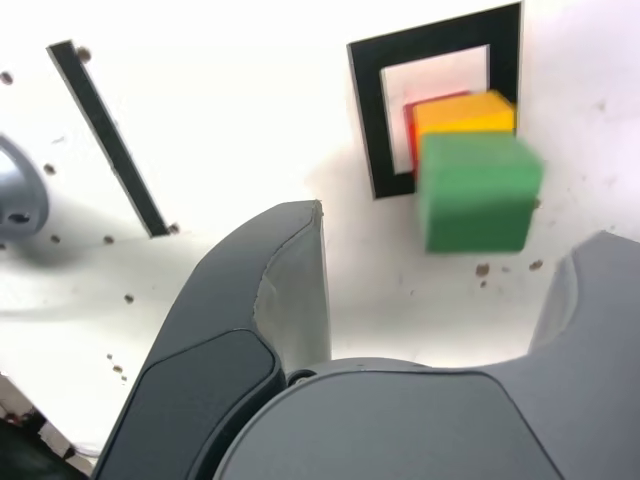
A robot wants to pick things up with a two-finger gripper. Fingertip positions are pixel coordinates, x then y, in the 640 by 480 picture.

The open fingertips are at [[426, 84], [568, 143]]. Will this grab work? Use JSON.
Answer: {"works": false, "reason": "slips"}

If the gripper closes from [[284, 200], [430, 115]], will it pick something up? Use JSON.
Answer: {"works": false, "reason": "slips"}

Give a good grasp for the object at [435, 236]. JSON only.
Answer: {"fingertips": [[390, 218], [553, 134]]}

